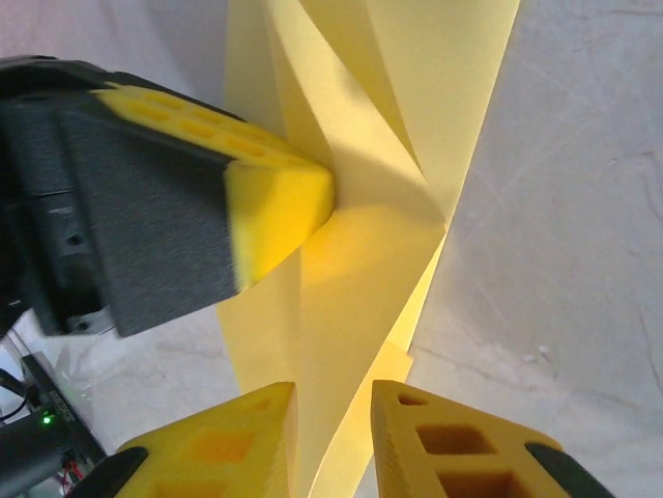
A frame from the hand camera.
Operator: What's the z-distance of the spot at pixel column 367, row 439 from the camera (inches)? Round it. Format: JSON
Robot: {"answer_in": 6}
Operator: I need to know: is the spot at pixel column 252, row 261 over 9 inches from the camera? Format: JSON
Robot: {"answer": false}
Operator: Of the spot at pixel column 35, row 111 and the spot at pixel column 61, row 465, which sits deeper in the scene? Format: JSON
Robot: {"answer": "spot at pixel column 61, row 465"}
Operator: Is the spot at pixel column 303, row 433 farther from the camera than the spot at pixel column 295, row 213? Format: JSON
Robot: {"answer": true}
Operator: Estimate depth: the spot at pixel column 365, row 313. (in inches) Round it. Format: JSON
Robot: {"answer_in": 5}
